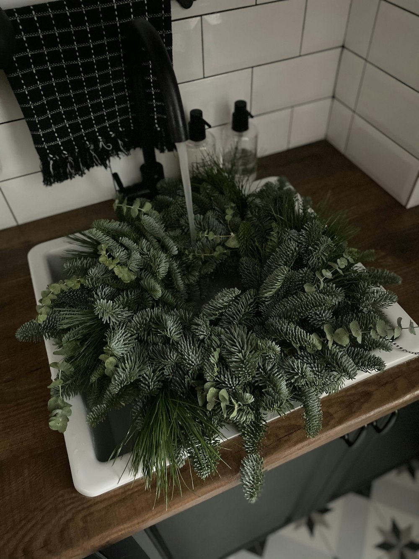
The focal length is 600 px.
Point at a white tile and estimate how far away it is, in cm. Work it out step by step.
Location: (294, 81)
Edge pixels: (253, 97), (337, 64)
Span in the image = sqrt((337 - 253)^2 + (97 - 64)^2) = 90 px
Real span: about 19.9 cm
Depth = focal length * real span / span in the image = 600 * 19.9 / 90 = 132.7 cm
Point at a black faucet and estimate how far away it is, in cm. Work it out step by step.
Location: (169, 95)
Edge pixels: (150, 23), (152, 196)
Span in the image = sqrt((152 - 150)^2 + (196 - 23)^2) = 173 px
Real span: about 28.1 cm
Depth = focal length * real span / span in the image = 600 * 28.1 / 173 = 97.5 cm
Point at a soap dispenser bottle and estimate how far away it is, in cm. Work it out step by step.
Location: (241, 142)
Edge pixels: (239, 100), (244, 176)
Span in the image = sqrt((244 - 239)^2 + (176 - 100)^2) = 76 px
Real span: about 16.5 cm
Depth = focal length * real span / span in the image = 600 * 16.5 / 76 = 130.3 cm
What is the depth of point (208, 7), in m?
1.158
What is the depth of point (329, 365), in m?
0.934
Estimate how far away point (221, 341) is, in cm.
93.4
